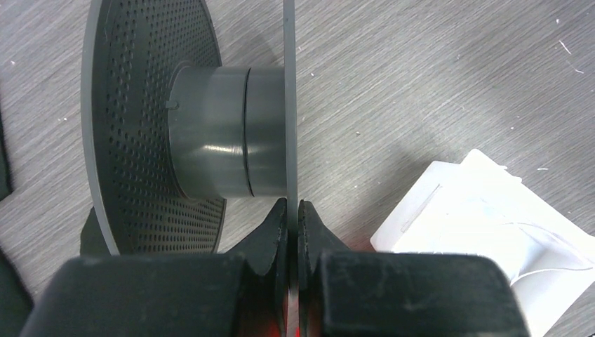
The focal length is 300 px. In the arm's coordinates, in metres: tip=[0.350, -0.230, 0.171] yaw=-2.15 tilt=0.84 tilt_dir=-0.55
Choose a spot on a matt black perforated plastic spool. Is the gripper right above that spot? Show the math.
Matt black perforated plastic spool: pixel (154, 34)
Spot straight below the gripper: (299, 182)
Error right in the picture ≈ -0.062 m
Error up in the picture ≈ 0.080 m
Picture right, in the arm's axes = (cos(yaw), sin(yaw)) = (cos(-2.15), sin(-2.15)) = (-0.547, -0.837)
Picture up, in the arm's axes = (-sin(yaw), cos(yaw)) = (0.837, -0.547)
Move = error right · picture right + error up · picture up = -0.062 · (-0.547, -0.837) + 0.080 · (0.837, -0.547) = (0.101, 0.008) m
New position = tip + move = (0.350, -0.230) + (0.101, 0.008) = (0.451, -0.222) m
Length of the move = √(0.101² + 0.008²) = 0.101 m
Lined up (within 0.02 m)? 0.101 ≥ 0.02, so no
